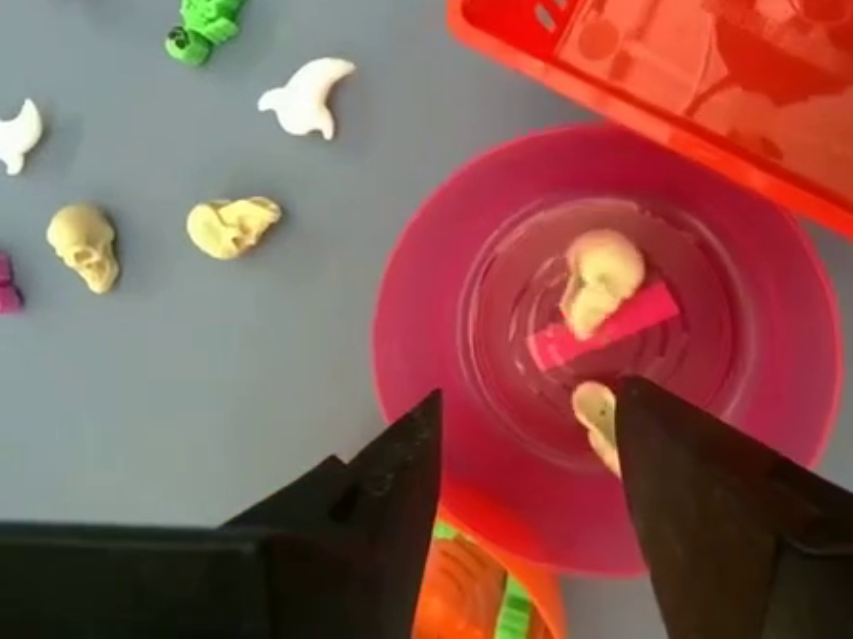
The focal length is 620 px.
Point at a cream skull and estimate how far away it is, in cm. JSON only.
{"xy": [81, 235], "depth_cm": 23.8}
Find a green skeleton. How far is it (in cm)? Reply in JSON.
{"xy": [212, 0], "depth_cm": 21.5}
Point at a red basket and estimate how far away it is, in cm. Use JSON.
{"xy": [840, 73], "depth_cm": 17.1}
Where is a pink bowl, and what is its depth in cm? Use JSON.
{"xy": [743, 353], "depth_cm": 18.5}
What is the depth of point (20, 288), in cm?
27.2
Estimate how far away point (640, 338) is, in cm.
19.5
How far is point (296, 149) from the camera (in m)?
0.224
